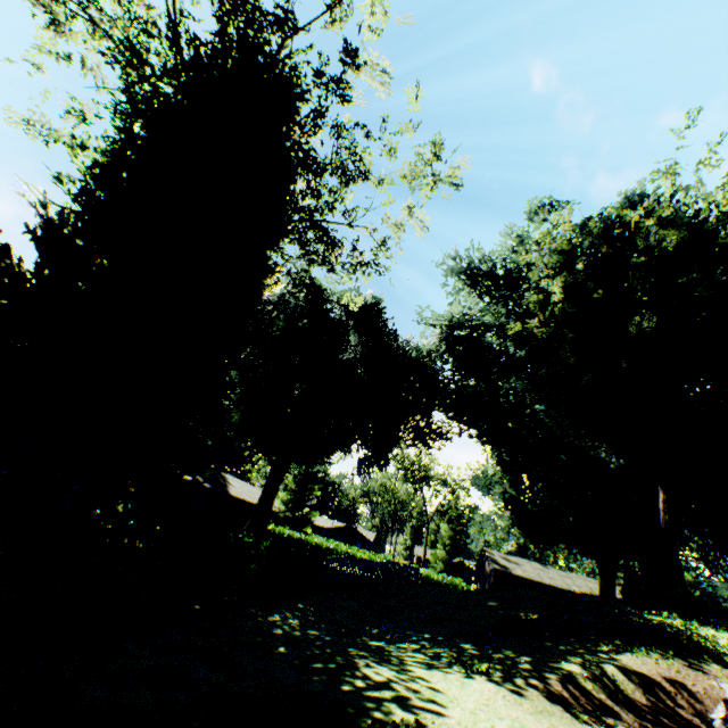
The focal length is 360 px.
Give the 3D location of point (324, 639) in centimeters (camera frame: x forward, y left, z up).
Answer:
(956, 103, -725)

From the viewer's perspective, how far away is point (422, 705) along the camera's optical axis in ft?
19.0

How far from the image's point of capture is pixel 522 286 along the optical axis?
104ft

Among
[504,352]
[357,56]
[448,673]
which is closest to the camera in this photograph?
[448,673]

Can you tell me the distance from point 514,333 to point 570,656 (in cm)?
2455

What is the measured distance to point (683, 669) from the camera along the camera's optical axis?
32.5 ft

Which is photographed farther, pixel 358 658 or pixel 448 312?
pixel 448 312

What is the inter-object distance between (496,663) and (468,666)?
1098 millimetres

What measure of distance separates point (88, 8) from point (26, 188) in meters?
6.56

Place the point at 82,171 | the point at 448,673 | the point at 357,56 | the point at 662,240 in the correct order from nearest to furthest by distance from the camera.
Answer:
1. the point at 448,673
2. the point at 357,56
3. the point at 82,171
4. the point at 662,240

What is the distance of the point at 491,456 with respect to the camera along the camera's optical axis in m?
41.4

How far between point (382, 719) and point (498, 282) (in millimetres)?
29993

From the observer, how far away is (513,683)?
7512 millimetres

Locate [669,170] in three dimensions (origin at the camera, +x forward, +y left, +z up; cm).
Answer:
(1870, -1569, 997)

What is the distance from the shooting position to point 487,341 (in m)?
30.9

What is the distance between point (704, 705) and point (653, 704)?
1.54 meters

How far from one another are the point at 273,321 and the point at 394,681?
3074 cm

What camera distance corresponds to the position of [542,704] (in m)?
6.64

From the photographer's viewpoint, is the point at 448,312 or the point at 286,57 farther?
the point at 448,312

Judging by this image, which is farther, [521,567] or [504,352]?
[521,567]

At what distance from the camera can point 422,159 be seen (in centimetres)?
1226

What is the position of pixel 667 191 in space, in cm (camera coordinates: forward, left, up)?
(1802, -1500, 853)

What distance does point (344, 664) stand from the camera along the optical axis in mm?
7426
